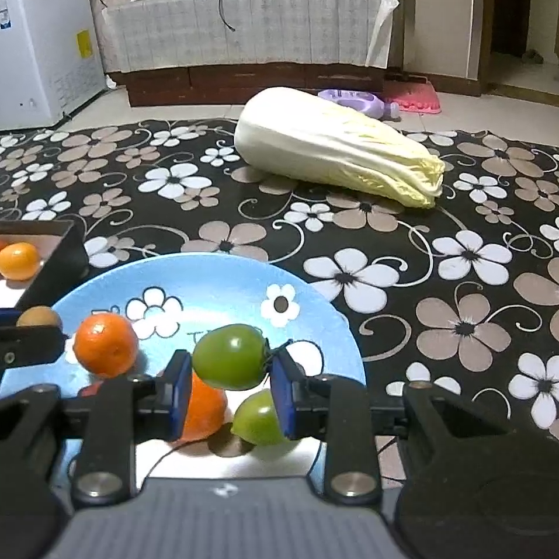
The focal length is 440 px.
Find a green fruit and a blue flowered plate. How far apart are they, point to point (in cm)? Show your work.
Green fruit: pixel (228, 357), depth ≈ 13.3 cm
Blue flowered plate: pixel (173, 298), depth ≈ 29.5 cm
Offset across the image ≈ 3.7 cm
Depth offset = 29.5 − 13.3 = 16.2 cm
Straight-line distance = √(offset across the image² + depth offset²) = √(3.7² + 16.2²) = 16.6 cm
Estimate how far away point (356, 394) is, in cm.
8.7
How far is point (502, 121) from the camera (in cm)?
157.6
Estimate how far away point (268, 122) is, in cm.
38.2
